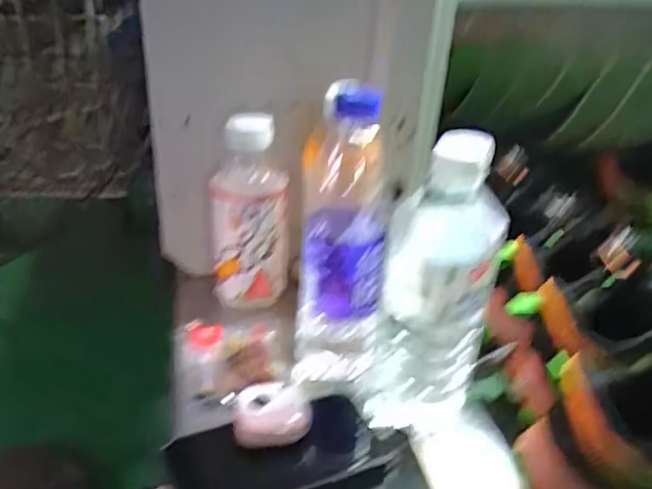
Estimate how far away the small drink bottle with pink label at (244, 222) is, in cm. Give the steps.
Endpoints: (247, 112), (247, 309)
True span ≈ 18.0 cm
Span in pixels = 309 − 112 = 197 px
Focal length ≈ 590 px
Distance = focal length × true span / span in pixels = 590 × 18.0 / 197 = 53.9 cm
